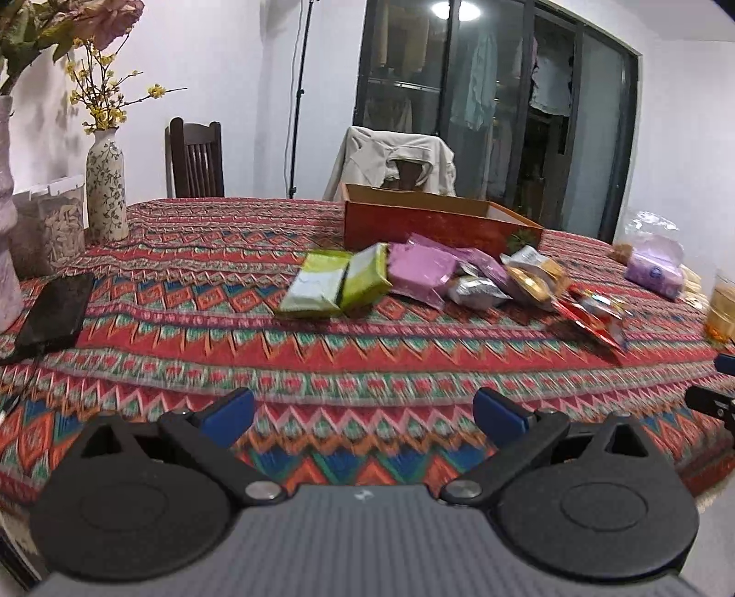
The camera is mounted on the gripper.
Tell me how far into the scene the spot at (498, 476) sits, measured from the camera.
roughly 6.3 cm
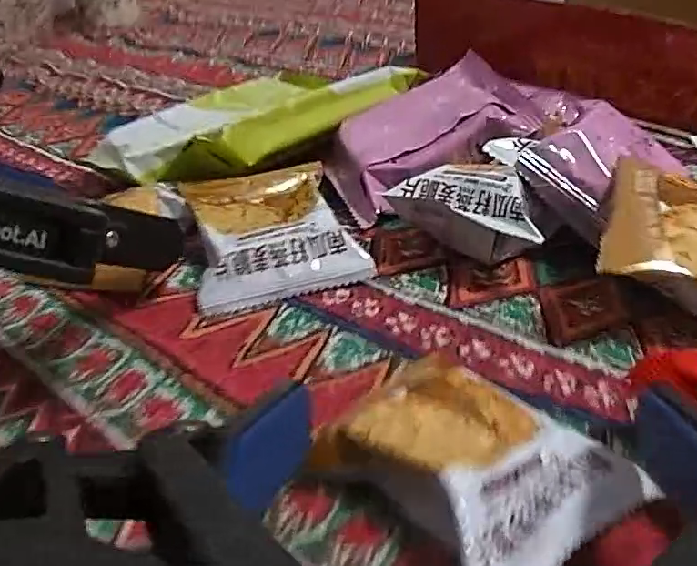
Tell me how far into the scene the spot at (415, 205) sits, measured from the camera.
roughly 24.7 cm
